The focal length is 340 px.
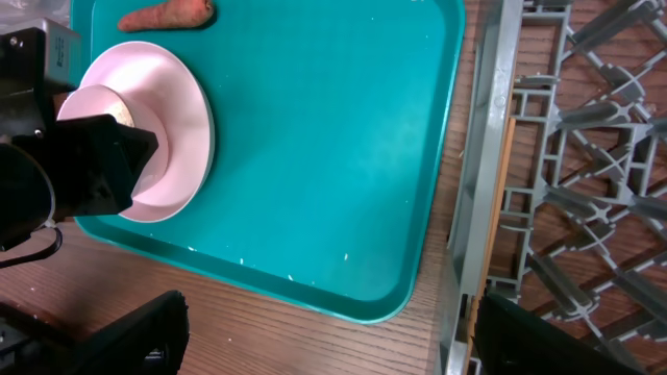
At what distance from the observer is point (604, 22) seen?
19.8 cm

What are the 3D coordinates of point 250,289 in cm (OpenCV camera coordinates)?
(-7.9, 10.2, 33.4)

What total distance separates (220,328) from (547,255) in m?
0.326

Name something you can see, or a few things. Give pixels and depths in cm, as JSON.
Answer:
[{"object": "orange carrot-like stick", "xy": [168, 16], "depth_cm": 31.6}]

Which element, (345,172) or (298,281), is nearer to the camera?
(345,172)

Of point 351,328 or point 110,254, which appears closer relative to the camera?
point 351,328

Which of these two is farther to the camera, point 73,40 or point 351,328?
point 351,328

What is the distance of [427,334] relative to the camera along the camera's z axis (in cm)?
30.0

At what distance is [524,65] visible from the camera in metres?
0.251

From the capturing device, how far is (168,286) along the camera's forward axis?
0.389 meters

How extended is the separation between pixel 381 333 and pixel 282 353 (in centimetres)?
11.0

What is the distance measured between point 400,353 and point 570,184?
201 mm

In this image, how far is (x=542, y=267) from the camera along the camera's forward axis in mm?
242

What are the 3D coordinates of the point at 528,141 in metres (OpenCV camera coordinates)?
(0.151, -0.034, 0.255)

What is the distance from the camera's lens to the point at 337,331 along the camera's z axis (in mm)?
328

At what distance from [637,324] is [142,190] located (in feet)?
1.396

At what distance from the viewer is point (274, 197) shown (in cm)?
33.0

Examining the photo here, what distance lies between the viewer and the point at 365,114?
0.293 m
